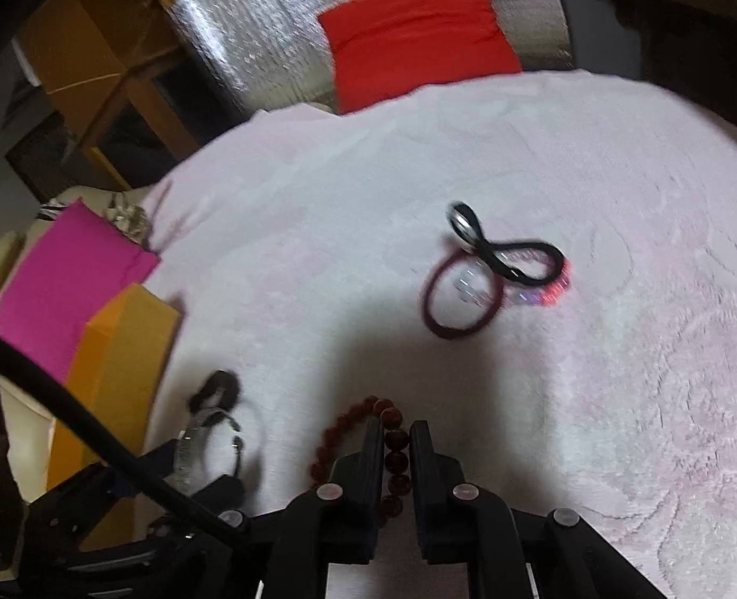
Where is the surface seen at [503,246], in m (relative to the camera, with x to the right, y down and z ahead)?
(0.072, -0.030, 0.165)

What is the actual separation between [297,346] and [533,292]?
0.470 ft

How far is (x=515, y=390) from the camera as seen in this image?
0.423ft

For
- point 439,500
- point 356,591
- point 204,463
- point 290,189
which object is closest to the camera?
point 439,500

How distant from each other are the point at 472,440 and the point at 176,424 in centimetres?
22.8

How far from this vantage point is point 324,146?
1.478ft

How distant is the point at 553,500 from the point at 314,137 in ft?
1.830

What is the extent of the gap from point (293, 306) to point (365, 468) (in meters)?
0.164

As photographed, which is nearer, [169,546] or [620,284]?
[169,546]

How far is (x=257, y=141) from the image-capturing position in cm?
52.8

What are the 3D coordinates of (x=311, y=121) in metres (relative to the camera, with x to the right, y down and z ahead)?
(-0.107, -0.326, 0.525)

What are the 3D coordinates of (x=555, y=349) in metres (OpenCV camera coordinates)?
(0.086, 0.021, 0.132)

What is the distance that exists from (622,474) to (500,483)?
0.054 metres

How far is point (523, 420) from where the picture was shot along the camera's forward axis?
0.392 ft

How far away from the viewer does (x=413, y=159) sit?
295 mm

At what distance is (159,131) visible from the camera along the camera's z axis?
28.57 inches

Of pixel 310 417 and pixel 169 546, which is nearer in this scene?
pixel 169 546

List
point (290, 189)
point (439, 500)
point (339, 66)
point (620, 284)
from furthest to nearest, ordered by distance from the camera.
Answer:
point (339, 66), point (290, 189), point (620, 284), point (439, 500)

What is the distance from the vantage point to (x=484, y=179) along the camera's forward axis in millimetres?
229

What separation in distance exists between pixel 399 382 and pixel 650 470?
5.00 inches

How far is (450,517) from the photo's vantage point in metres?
0.064

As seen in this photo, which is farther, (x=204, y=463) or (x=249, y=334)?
(x=249, y=334)

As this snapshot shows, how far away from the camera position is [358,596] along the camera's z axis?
0.319ft
